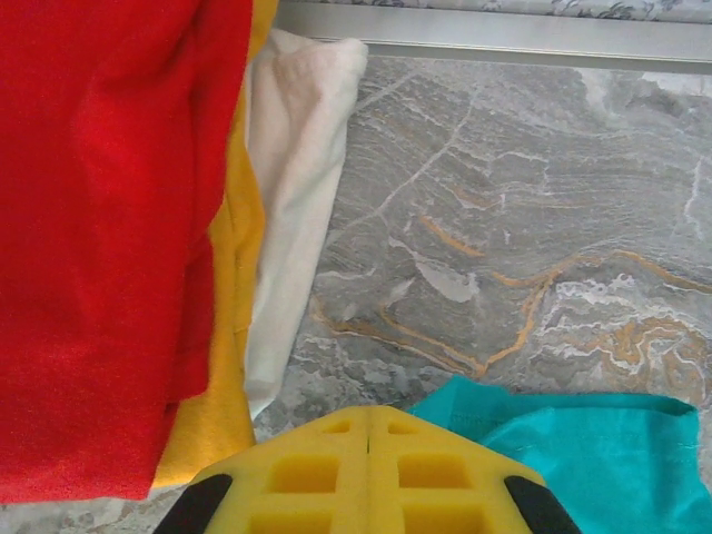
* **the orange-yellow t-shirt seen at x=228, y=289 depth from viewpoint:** 14.3 cm
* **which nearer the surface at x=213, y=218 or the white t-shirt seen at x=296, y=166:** The surface at x=213, y=218
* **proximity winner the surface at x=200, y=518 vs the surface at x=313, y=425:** The surface at x=200, y=518
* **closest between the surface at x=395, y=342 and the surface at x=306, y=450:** The surface at x=306, y=450
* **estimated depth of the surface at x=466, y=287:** 18.3 cm
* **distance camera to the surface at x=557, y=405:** 17.5 cm
